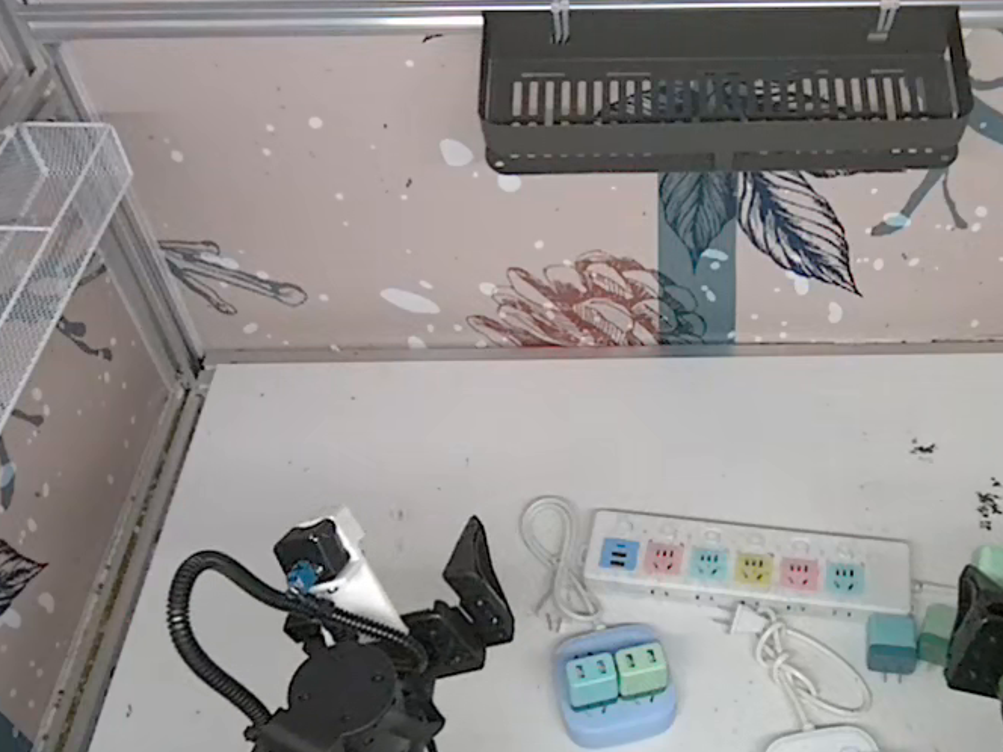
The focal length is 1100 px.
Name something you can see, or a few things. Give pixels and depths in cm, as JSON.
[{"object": "blue square power strip", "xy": [642, 722], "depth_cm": 93.1}, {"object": "green charger", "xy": [636, 671], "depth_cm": 90.3}, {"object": "teal charger", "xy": [591, 678], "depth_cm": 89.3}, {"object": "white square strip cable", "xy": [811, 675], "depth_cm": 96.7}, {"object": "black hanging basket", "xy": [582, 92], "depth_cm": 108.2}]
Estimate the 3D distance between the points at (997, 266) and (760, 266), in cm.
26.0
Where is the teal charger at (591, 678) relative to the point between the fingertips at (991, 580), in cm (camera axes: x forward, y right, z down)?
6.8, -30.5, 8.8
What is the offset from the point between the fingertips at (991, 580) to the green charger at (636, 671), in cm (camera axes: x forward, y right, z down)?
7.8, -26.8, 8.4
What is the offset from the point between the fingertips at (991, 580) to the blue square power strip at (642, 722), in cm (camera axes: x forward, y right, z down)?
10.5, -26.3, 13.3
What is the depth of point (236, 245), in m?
1.17
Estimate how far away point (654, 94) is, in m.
1.07
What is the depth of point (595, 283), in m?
1.21
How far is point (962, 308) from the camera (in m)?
1.23
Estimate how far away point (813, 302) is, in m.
1.23
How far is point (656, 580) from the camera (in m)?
1.01
